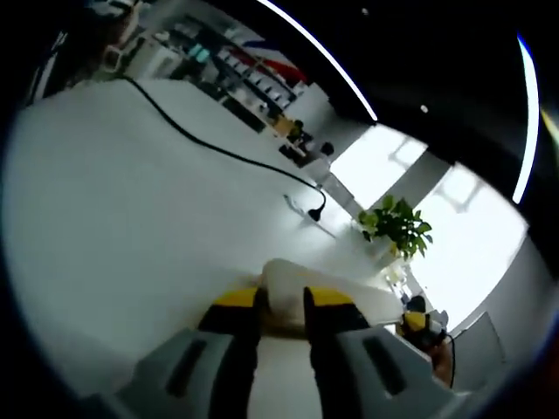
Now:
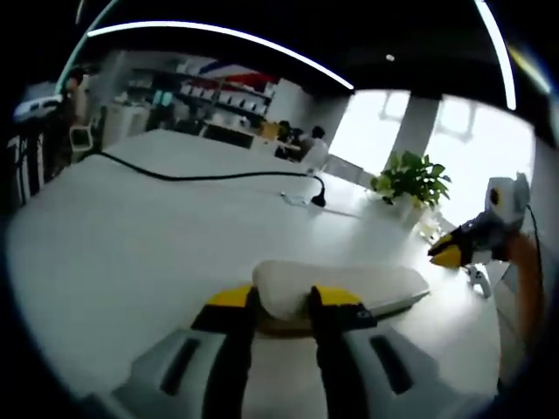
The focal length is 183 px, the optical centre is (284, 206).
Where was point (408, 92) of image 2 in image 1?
[425, 146]
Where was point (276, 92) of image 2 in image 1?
[304, 93]
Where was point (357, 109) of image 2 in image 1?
[371, 141]
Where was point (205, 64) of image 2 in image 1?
[252, 39]
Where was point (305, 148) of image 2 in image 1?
[310, 157]
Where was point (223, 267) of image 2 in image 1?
[233, 251]
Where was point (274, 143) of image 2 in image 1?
[283, 139]
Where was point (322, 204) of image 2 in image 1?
[317, 219]
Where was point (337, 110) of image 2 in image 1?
[353, 134]
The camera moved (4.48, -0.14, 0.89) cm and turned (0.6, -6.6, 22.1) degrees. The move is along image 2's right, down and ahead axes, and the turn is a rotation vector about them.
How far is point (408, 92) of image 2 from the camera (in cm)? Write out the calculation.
In image 1: (425, 146)
Lens distortion: too large to triangulate
Depth ≈ 222.1 cm
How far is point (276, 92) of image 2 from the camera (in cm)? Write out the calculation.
In image 1: (304, 93)
Lens distortion: too large to triangulate
Depth ≈ 434.2 cm
